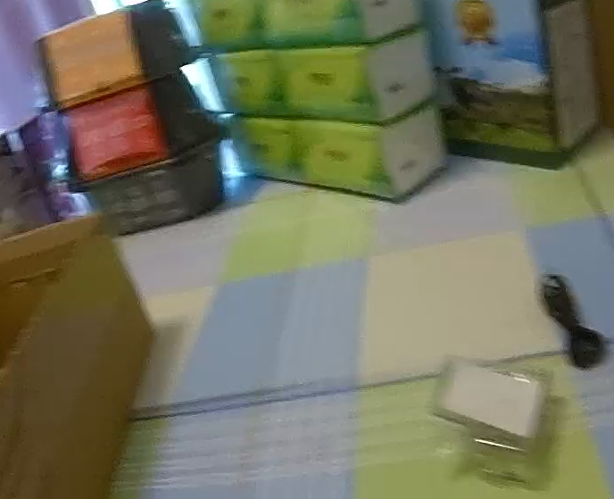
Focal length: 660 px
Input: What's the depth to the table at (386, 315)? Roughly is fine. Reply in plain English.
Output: Along the camera's viewing axis, the table at (386, 315) is 0.53 metres out.
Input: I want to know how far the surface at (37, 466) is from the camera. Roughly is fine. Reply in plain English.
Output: In camera coordinates, the surface at (37, 466) has a depth of 0.34 metres.
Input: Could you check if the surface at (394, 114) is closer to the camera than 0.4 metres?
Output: No
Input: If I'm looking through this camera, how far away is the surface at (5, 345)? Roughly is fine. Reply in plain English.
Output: The picture puts the surface at (5, 345) at a depth of 0.59 metres.
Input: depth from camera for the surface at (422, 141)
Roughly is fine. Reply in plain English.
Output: Relative to the camera, the surface at (422, 141) sits at a depth of 0.69 metres.
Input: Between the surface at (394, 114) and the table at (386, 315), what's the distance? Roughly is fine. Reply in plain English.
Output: The straight-line distance between the surface at (394, 114) and the table at (386, 315) is 0.23 metres.
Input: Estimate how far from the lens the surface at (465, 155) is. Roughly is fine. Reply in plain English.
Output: The surface at (465, 155) sits 0.74 metres from the camera.
